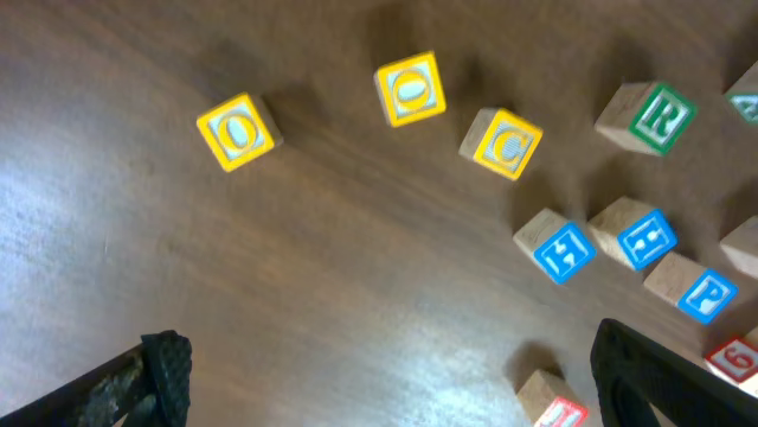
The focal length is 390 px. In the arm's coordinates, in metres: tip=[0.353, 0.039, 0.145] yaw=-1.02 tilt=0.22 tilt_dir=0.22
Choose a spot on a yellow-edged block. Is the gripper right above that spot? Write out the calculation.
Yellow-edged block: pixel (238, 128)
Going straight down, the gripper lands at: (359, 207)
Offset right in the picture ≈ -0.063 m
Offset up in the picture ≈ 0.050 m
Picture right, in the arm's axes = (cos(yaw), sin(yaw)) = (cos(-1.02), sin(-1.02)) = (0.523, -0.852)
Picture up, in the arm's axes = (-sin(yaw), cos(yaw)) = (0.852, 0.523)
Move = offset right × picture right + offset up × picture up = -0.063 × (0.523, -0.852) + 0.050 × (0.852, 0.523) = (0.010, 0.080) m
New position = tip + move = (0.353, 0.039) + (0.010, 0.080) = (0.363, 0.119) m
Length of the move = √(0.010² + 0.080²) = 0.081 m
Lined up (within 0.02 m)? 0.081 ≥ 0.02, so no
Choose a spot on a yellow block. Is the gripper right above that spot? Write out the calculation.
Yellow block: pixel (409, 84)
Going straight down, the gripper lands at: (359, 207)
Offset right in the picture ≈ 0.025 m
Offset up in the picture ≈ 0.073 m
Picture right, in the arm's axes = (cos(yaw), sin(yaw)) = (cos(-1.02), sin(-1.02)) = (0.523, -0.852)
Picture up, in the arm's axes = (-sin(yaw), cos(yaw)) = (0.852, 0.523)
Move = offset right × picture right + offset up × picture up = 0.025 × (0.523, -0.852) + 0.073 × (0.852, 0.523) = (0.075, 0.017) m
New position = tip + move = (0.353, 0.039) + (0.075, 0.017) = (0.428, 0.056) m
Length of the move = √(0.075² + 0.017²) = 0.077 m
Lined up (within 0.02 m)? 0.077 ≥ 0.02, so no
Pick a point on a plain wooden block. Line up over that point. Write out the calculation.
Plain wooden block: pixel (740, 242)
Going straight down, the gripper lands at: (359, 207)
Offset right in the picture ≈ 0.259 m
Offset up in the picture ≈ -0.024 m
Picture right, in the arm's axes = (cos(yaw), sin(yaw)) = (cos(-1.02), sin(-1.02)) = (0.523, -0.852)
Picture up, in the arm's axes = (-sin(yaw), cos(yaw)) = (0.852, 0.523)
Move = offset right × picture right + offset up × picture up = 0.259 × (0.523, -0.852) + (-0.024) × (0.852, 0.523) = (0.115, -0.233) m
New position = tip + move = (0.353, 0.039) + (0.115, -0.233) = (0.468, -0.194) m
Length of the move = √(0.115² + (-0.233)²) = 0.260 m
Already lined up (within 0.02 m)? 0.260 ≥ 0.02, so no
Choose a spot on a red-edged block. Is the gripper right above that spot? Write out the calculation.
Red-edged block: pixel (570, 409)
Going straight down, the gripper lands at: (359, 207)
Offset right in the picture ≈ 0.145 m
Offset up in the picture ≈ -0.140 m
Picture right, in the arm's axes = (cos(yaw), sin(yaw)) = (cos(-1.02), sin(-1.02)) = (0.523, -0.852)
Picture up, in the arm's axes = (-sin(yaw), cos(yaw)) = (0.852, 0.523)
Move = offset right × picture right + offset up × picture up = 0.145 × (0.523, -0.852) + (-0.140) × (0.852, 0.523) = (-0.043, -0.197) m
New position = tip + move = (0.353, 0.039) + (-0.043, -0.197) = (0.310, -0.158) m
Length of the move = √((-0.043)² + (-0.197)²) = 0.202 m
Lined up (within 0.02 m)? 0.202 ≥ 0.02, so no
